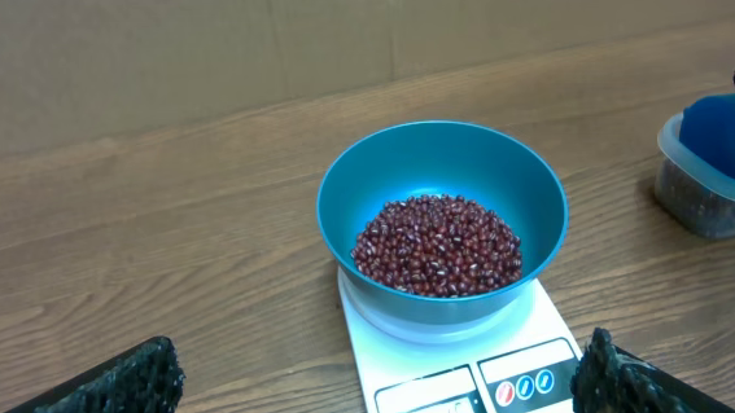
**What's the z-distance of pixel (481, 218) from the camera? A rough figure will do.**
33 cm.

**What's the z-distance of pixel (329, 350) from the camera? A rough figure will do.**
32 cm.

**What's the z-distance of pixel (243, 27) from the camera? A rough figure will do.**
52 cm.

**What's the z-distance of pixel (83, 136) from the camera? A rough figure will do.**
55 cm.

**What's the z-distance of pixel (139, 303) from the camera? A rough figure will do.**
37 cm.

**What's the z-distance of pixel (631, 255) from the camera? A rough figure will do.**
36 cm.

